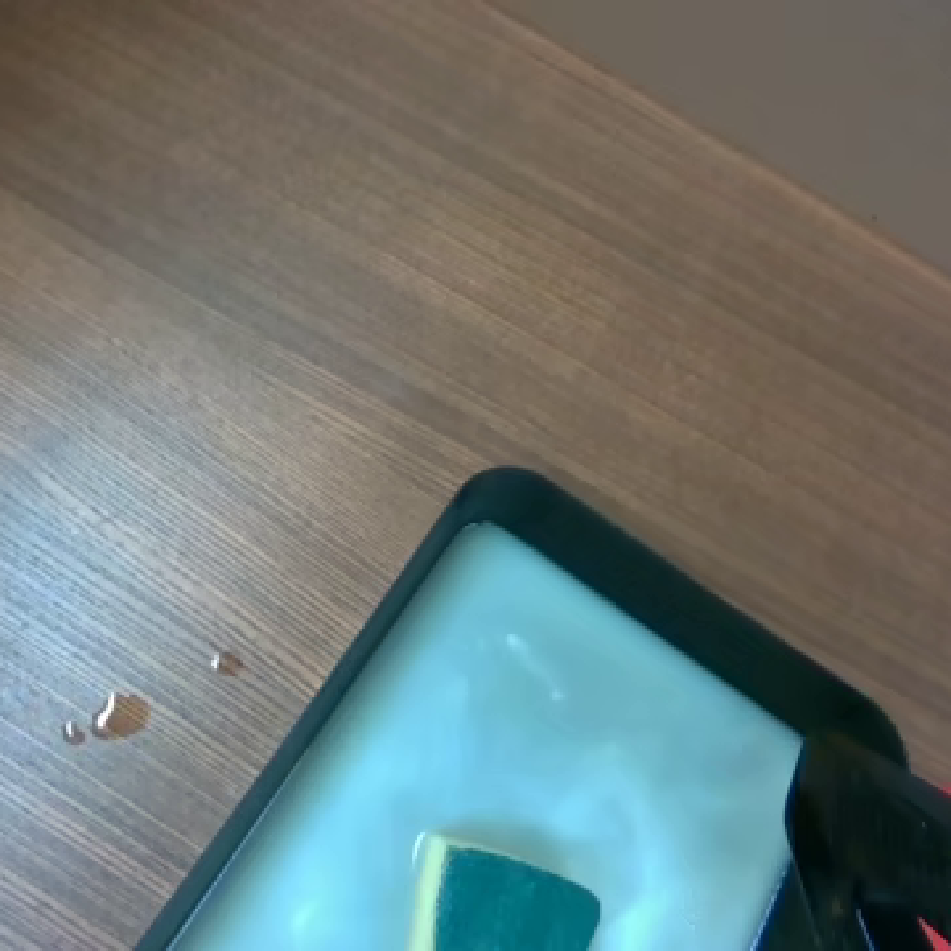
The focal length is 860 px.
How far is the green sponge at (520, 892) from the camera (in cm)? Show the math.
Physical span ≈ 5.6 cm
Endpoints: (418, 892), (593, 892)
Span in pixels = 593 - 418 = 175 px
Depth = focal length * physical span / span in pixels = 860 * 5.6 / 175 = 27.5 cm
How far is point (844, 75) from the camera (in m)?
0.416
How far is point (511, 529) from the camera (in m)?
0.350
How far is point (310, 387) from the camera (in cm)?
37.2
